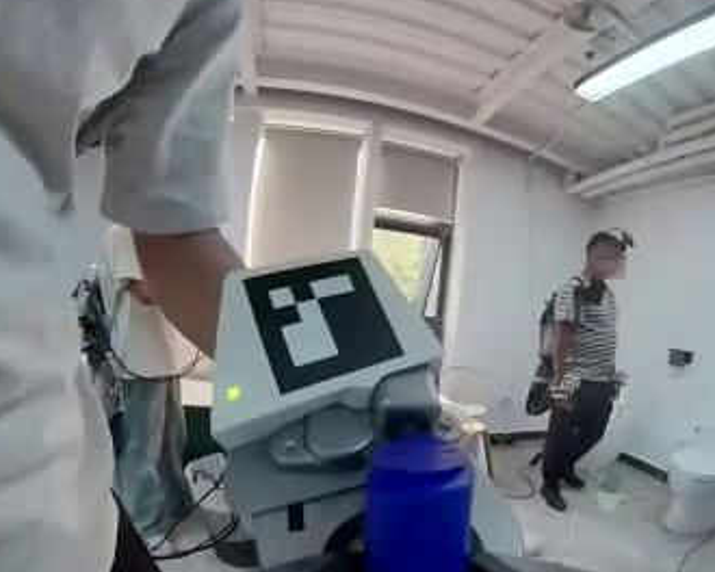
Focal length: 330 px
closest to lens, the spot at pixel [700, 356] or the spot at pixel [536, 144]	The spot at pixel [700, 356]
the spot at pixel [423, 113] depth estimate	2.57 meters
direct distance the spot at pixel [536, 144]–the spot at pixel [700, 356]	2.22 meters
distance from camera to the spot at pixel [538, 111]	2.45 meters
